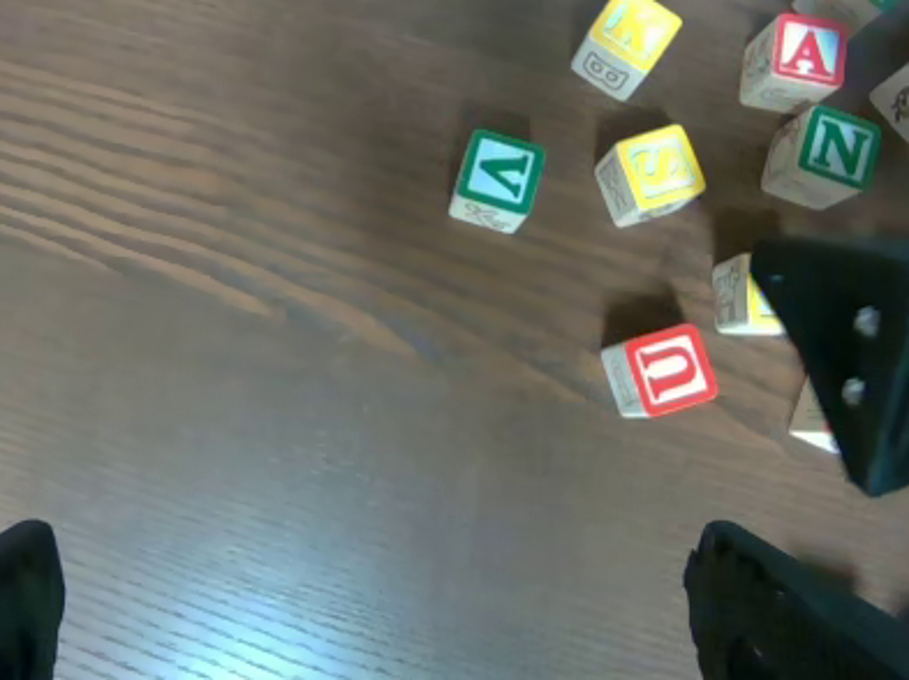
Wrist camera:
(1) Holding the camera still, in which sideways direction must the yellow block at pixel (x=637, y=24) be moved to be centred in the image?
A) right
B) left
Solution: B) left
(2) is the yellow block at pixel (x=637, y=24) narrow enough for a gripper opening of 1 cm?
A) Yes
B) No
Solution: B) No
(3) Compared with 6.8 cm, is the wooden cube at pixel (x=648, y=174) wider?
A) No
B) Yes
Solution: A) No
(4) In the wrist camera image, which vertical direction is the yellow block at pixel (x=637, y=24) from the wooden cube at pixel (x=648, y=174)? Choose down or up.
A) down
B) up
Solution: B) up
